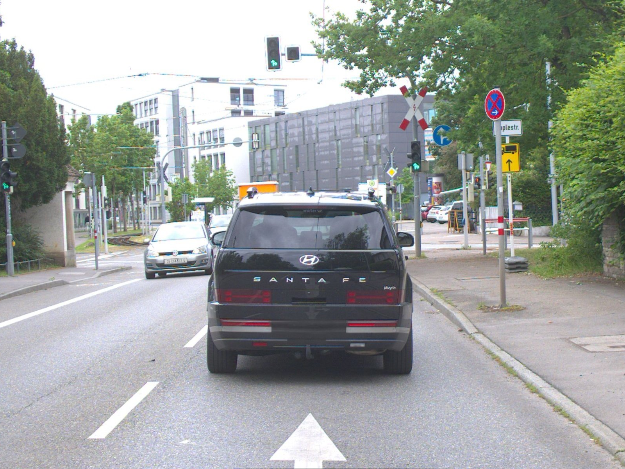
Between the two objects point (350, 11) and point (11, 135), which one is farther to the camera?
point (11, 135)

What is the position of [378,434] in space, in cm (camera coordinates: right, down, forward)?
(45, 136, 918)

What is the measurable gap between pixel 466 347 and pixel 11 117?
90.5 ft

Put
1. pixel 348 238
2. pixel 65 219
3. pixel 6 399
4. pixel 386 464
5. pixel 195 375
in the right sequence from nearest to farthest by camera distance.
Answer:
1. pixel 386 464
2. pixel 6 399
3. pixel 195 375
4. pixel 348 238
5. pixel 65 219

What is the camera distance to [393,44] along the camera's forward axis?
33037 mm

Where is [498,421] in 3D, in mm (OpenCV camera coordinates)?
(1373, 1373, 9887)

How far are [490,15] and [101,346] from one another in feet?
55.1

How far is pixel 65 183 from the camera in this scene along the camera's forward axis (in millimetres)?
42567

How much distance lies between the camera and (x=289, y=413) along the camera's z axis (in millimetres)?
10308

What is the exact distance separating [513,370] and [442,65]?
24.7 m

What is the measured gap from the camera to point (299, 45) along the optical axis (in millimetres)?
36840

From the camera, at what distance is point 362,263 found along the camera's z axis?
11.2 meters

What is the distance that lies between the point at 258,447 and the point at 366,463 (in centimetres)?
92

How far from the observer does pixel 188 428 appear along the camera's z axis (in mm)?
9499

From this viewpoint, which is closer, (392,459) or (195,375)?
(392,459)

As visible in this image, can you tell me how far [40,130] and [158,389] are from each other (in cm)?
3019

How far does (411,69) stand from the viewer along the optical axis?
32043 millimetres

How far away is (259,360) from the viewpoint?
39.5ft

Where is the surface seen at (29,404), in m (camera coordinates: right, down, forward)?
(-2.28, 1.36, 10.82)

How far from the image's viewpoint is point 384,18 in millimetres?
32739

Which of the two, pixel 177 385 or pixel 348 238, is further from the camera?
pixel 348 238

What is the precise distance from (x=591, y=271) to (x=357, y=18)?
13.9m

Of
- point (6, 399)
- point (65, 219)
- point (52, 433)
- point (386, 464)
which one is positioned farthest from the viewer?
point (65, 219)
